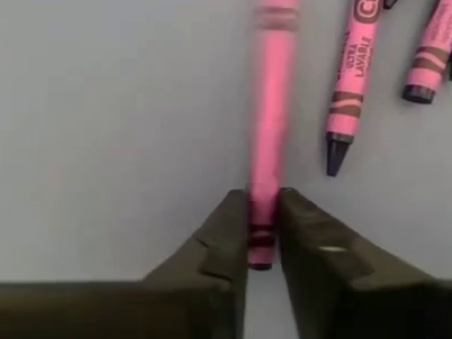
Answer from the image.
Are the gripper fingertips closer than 0.1 meters to the pink crayon at <427, 69>? -> Yes
